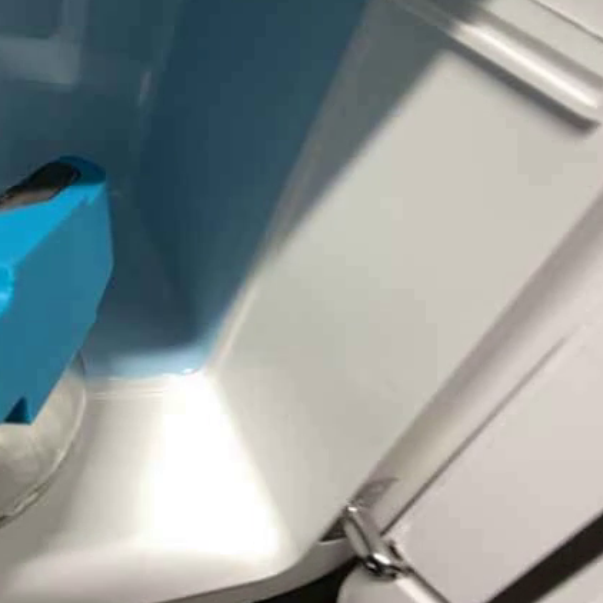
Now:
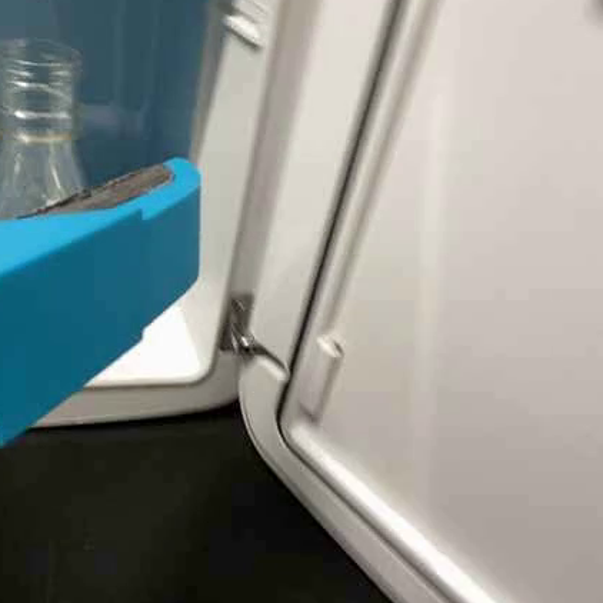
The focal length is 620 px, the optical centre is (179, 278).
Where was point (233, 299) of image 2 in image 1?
[369, 486]
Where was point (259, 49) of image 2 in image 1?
[590, 129]
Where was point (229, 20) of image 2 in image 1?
[465, 33]
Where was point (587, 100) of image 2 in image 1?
out of view
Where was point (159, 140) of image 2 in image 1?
[179, 145]
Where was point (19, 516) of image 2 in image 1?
out of view
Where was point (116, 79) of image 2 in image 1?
[117, 39]
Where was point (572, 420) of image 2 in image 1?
out of view
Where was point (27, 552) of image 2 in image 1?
out of view
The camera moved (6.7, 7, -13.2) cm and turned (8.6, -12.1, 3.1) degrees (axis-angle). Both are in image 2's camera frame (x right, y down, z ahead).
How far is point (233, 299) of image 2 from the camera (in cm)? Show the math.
Same point in image 1: (369, 486)
Lens distortion: small
Without the rotation = (369, 486) rotated by (-8.6, 12.1, -3.1) degrees = (561, 607)
Disparity in x = 561 − 233 = 328 px
Pixels from centre = 561 − 179 = 382 px
Depth = (focal length × move right − pixels from centre × move ahead) ÷ disparity = (620 × 6.7 − 382 × (-13.2)) ÷ 328 = (4154 − (-5042.4)) ÷ 328 = 9196.4 ÷ 328 = 28.0 cm
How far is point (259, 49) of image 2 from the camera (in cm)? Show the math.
Same point in image 1: (590, 129)
Lens distortion: too large to triangulate
Depth by eye ≈ 23.2 cm
